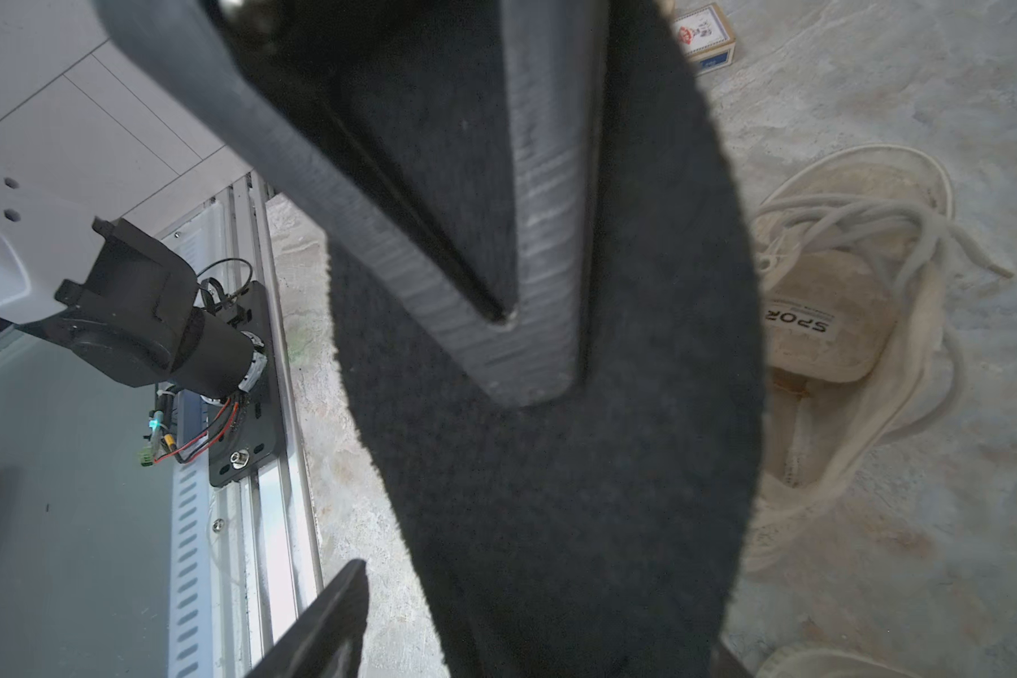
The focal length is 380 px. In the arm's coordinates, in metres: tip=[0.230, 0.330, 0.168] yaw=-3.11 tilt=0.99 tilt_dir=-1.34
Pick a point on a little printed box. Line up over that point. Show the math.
Little printed box: pixel (705, 38)
Spot straight below the gripper: (572, 579)
Offset right in the image: about 0.156 m
Offset up in the image: about 0.393 m
Image right, in the arm's axes = (cos(yaw), sin(yaw)) = (cos(-3.11), sin(-3.11)) = (-1.000, -0.032)
Image up, in the arm's axes = (-sin(yaw), cos(yaw)) = (0.032, -1.000)
Move = offset right * image right + offset up * image up = 0.156 * (-1.000, -0.032) + 0.393 * (0.032, -1.000) = (-0.143, -0.398) m
Goal = tip + move = (0.230, 0.330) + (-0.143, -0.398) = (0.087, -0.068) m
Distance to move = sqrt((-0.143)^2 + (-0.398)^2) = 0.423 m
Lined up before moving (within 0.02 m)? 0.423 >= 0.02, so no
